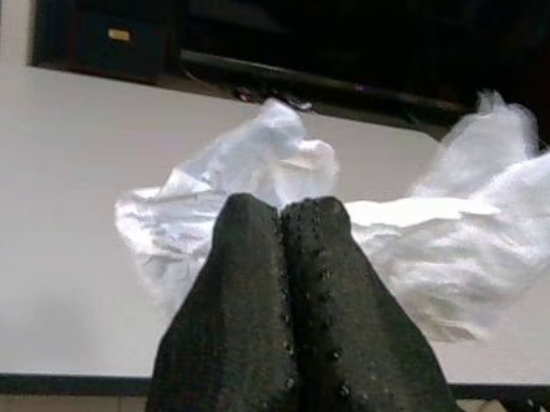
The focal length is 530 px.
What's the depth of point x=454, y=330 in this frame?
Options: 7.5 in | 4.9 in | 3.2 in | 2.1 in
4.9 in
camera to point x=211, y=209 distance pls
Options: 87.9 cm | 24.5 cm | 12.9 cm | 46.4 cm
12.9 cm
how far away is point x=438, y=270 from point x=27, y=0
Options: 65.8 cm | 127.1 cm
127.1 cm
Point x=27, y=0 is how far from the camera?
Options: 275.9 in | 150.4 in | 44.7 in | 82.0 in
44.7 in
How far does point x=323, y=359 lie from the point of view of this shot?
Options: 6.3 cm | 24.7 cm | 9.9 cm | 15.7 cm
6.3 cm
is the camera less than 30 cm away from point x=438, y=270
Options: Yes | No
Yes
